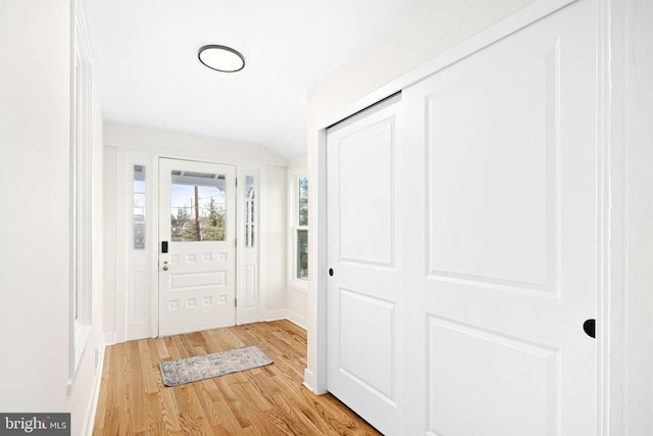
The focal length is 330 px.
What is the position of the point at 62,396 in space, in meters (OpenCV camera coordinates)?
(-0.95, 0.64, 1.19)

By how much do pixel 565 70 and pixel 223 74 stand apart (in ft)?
7.21

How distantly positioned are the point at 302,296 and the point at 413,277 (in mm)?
2698

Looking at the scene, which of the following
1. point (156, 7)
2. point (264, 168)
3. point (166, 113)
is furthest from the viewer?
point (264, 168)

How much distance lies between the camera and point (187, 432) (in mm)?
2010

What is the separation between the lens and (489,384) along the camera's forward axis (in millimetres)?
1392

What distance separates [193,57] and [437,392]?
2514 mm

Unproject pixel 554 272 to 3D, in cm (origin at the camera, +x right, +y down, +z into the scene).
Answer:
(82, 19, 119)

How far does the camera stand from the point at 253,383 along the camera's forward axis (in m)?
2.64

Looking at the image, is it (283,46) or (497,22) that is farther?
(283,46)

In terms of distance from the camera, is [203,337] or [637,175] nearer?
[637,175]

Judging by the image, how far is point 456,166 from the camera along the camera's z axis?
1533 millimetres

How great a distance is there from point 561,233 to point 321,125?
1.75 metres

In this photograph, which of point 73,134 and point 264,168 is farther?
point 264,168

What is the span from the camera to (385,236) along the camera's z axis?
6.52 feet

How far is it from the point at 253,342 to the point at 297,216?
169cm

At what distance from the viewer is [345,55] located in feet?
7.23

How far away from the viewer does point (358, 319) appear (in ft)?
7.22

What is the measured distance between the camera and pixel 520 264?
4.22 feet

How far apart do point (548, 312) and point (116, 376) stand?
314 cm

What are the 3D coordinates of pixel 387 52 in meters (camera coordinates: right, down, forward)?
(0.35, -0.96, 1.93)

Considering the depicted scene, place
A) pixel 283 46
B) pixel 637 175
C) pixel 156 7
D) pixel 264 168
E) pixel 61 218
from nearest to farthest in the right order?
1. pixel 637 175
2. pixel 61 218
3. pixel 156 7
4. pixel 283 46
5. pixel 264 168

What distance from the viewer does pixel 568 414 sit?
115cm
